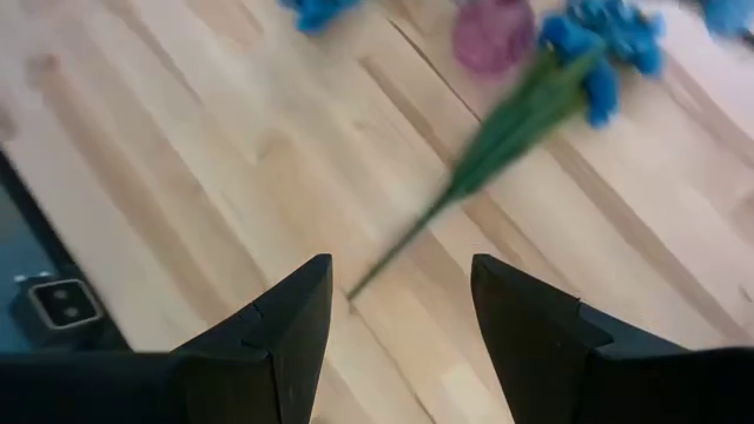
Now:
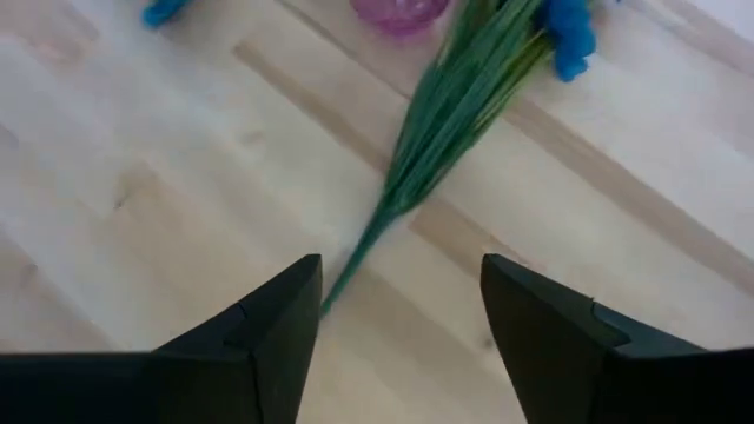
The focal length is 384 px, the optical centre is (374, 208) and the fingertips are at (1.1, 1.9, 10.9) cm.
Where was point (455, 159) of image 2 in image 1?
[503, 169]
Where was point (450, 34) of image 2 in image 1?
[519, 82]
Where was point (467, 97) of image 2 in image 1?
[522, 127]
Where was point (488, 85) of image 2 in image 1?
[538, 120]
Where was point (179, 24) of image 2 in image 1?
[322, 32]
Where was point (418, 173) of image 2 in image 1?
[476, 174]
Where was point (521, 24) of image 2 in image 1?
[570, 85]
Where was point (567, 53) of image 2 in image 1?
[598, 109]
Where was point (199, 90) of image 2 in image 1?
[329, 85]
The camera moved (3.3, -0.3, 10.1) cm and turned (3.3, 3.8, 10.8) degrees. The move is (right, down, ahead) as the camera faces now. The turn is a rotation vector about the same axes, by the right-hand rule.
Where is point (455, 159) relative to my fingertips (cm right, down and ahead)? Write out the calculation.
Same point in image 1: (503, 169)
Lens distortion: small, but the parallax is too slight for a reliable depth
Depth by eye ~ 21.9 cm
Right of the camera = (x - centre x) * depth / focal length = (455 - 374) * 21.9 / 384 = 4.6 cm
Down from the camera = (y - centre y) * depth / focal length = (159 - 208) * 21.9 / 384 = -2.8 cm
From the fingertips = (right, down, depth) - fingertips = (4.6, -2.8, 21.9) - (1.1, 1.9, 10.9) = (3.5, -4.7, 11.0) cm
Between the fingers? no
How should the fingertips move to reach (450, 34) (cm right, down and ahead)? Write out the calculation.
Same point in image 1: (519, 82)
Lens distortion: small
With the camera's turn undone = (519, 82) rotated by (-3.3, -3.8, -10.8) degrees = (465, 87)
Shift in y = 87 - 34 = 53 px
Pixels from centre = 87 - 208 = -121 px
Depth = (focal length * move down - pixels from centre * move ahead) / shift = (384 * (-0.3) - (-121) * 10.1) / 53 = (-115.2 - (-1222.1)) / 53 = 1106.9 / 53 = 20.9 cm
Right of the camera = (x - centre x) * depth / focal length = (450 - 374) * 20.9 / 384 = 4.1 cm
Down from the camera = (y - centre y) * depth / focal length = (34 - 208) * 20.9 / 384 = -9.5 cm
From the fingertips = (right, down, depth) - fingertips = (4.1, -9.5, 20.9) - (1.1, 1.9, 10.9) = (3.0, -11.4, 10.0) cm
Between the fingers? no
